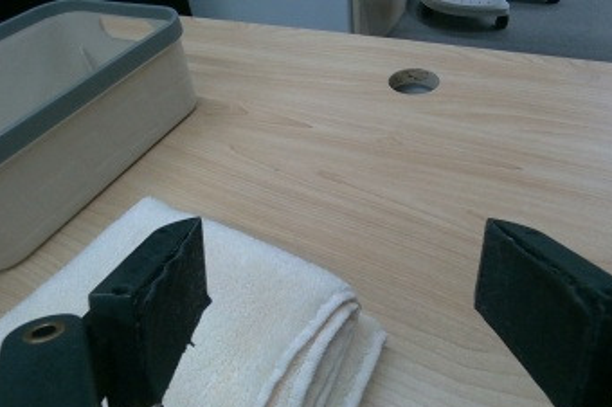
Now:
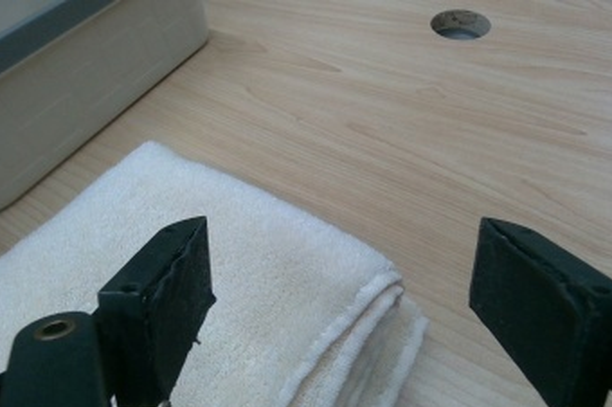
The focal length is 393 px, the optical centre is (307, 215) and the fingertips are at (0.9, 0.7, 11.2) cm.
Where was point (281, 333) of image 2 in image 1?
[258, 347]
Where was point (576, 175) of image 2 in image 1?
[514, 204]
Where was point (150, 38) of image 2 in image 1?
[145, 109]
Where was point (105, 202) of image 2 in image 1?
[111, 249]
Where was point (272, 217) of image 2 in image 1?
[249, 253]
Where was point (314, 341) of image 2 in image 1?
[284, 351]
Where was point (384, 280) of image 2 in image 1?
[339, 298]
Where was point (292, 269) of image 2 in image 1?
[266, 294]
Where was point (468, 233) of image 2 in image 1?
[424, 259]
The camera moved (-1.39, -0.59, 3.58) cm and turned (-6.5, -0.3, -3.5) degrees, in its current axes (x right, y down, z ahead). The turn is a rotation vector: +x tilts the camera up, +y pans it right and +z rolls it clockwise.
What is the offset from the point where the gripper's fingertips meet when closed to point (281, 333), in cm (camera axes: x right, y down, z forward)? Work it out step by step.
Match in image 1: (258, 347)
Lens distortion: small
Corrected for the turn = (258, 347) rotated by (6.5, 0.3, 3.5) degrees = (255, 296)
Parallax in y = 296 - 333 = -37 px
Pixels from centre = 296 - 215 = 81 px
Depth = (focal length × move down - pixels from centre × move ahead) / parallax = (393 × (-0.59) - 81 × 3.58) / (-37) = (-231.87 - 289.98) / (-37) = -521.85 / (-37) = 14.1 cm
Right of the camera = (x - centre x) × depth / focal length = (281 - 307) × 14.1 / 393 = -0.9 cm
Down from the camera = (y - centre y) × depth / focal length = (333 - 215) × 14.1 / 393 = 4.2 cm
Offset = (right, down, depth) - fingertips = (-0.9, 4.2, 14.1) - (0.9, 0.7, 11.2) = (-1.8, 3.5, 2.9) cm
Between the fingers? no
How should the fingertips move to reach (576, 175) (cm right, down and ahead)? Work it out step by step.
Match in image 1: (514, 204)
Lens distortion: small
Corrected for the turn = (514, 204) rotated by (6.5, 0.3, 3.5) degrees = (520, 172)
Parallax in x = 520 - 576 = -56 px
Pixels from centre = 520 - 307 = 213 px
Depth = (focal length × move right - pixels from centre × move ahead) / parallax = (393 × (-1.39) - 213 × 3.58) / (-56) = (-546.27 - 762.54) / (-56) = -1308.81 / (-56) = 23.4 cm
Right of the camera ≈ 16.2 cm
Down from the camera ≈ -2.4 cm
Offset = (right, down, depth) - fingertips = (16.2, -2.4, 23.4) - (0.9, 0.7, 11.2) = (15.3, -3.1, 12.2) cm
Between the fingers? no
